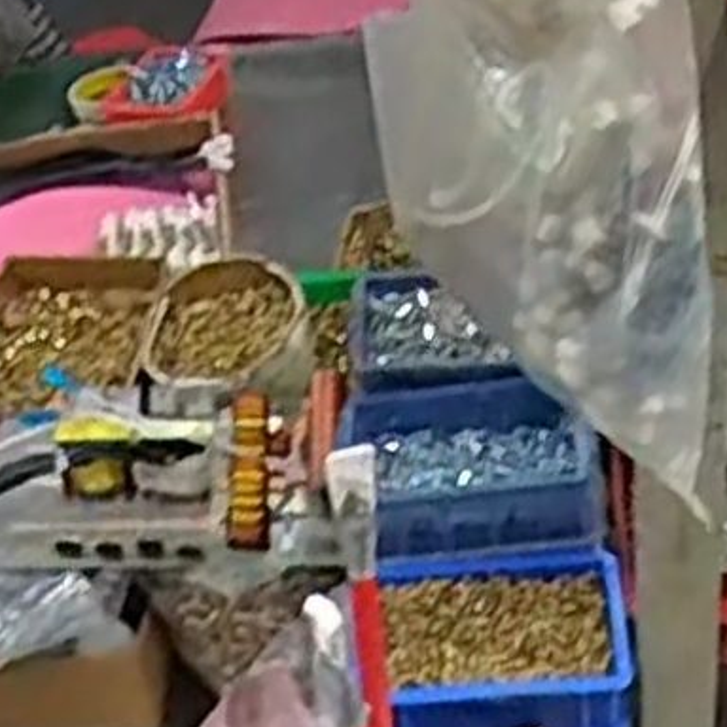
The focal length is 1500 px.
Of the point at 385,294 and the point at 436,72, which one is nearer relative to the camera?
the point at 436,72

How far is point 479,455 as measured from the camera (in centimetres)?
89.3

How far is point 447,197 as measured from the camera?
549mm

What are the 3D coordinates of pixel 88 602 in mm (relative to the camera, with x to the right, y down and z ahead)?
(-161, 140, 902)

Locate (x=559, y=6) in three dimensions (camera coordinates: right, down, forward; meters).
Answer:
(0.065, -0.119, 0.491)

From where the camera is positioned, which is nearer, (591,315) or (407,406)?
(591,315)

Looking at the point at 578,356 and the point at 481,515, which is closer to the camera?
the point at 578,356

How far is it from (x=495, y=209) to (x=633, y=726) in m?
0.39

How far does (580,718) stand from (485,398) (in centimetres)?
19.5

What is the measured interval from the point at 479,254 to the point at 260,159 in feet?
3.17

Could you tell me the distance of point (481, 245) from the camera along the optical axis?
54.6cm

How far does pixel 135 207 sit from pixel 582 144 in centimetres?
102.0

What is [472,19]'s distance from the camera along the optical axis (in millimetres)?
505

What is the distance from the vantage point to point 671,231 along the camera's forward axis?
0.49 metres

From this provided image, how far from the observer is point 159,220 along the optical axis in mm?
1429

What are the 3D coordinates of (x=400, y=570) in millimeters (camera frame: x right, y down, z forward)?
(21, 117, 852)

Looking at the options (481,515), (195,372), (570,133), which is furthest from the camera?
(195,372)

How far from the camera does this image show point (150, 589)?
94.6 centimetres

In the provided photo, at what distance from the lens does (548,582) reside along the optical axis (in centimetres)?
84.5

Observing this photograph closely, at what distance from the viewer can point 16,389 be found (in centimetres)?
113.2

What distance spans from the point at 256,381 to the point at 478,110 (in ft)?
1.85

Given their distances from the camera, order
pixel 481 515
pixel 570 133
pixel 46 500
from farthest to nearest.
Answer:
pixel 46 500
pixel 481 515
pixel 570 133

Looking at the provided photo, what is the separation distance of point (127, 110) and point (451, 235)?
1.15 metres
